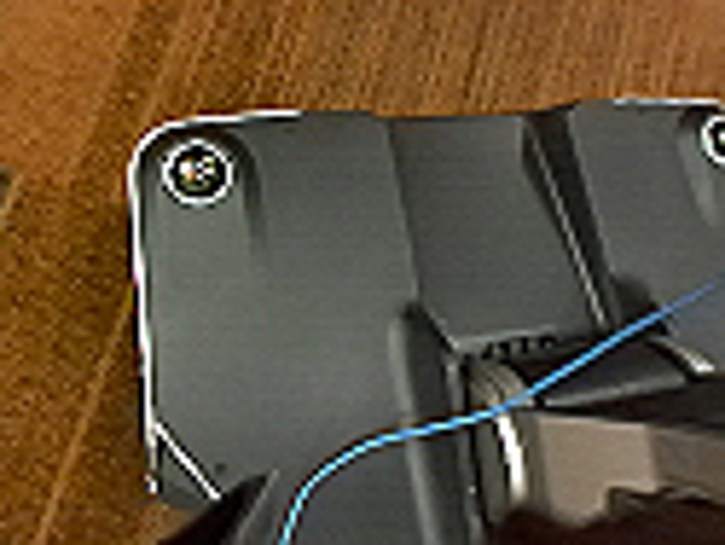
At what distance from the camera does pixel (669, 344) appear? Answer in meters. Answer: 0.410
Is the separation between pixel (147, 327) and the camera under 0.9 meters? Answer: yes
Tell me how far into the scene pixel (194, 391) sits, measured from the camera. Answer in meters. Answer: 0.397
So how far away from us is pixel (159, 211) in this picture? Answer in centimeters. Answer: 42.3
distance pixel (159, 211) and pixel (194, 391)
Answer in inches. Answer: 5.8
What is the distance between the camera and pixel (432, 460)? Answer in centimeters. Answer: 40.0
